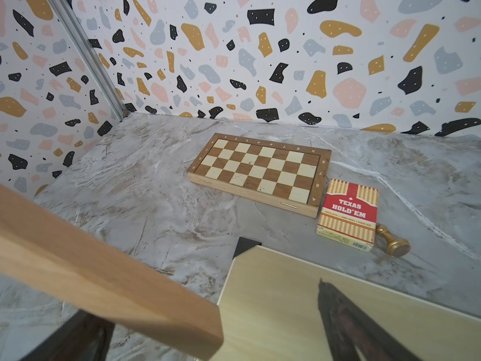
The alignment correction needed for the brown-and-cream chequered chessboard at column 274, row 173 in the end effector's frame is 0.092 m right and 0.058 m down.
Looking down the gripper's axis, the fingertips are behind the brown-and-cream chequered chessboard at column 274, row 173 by 0.251 m.
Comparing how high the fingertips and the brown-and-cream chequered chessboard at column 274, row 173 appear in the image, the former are lower.
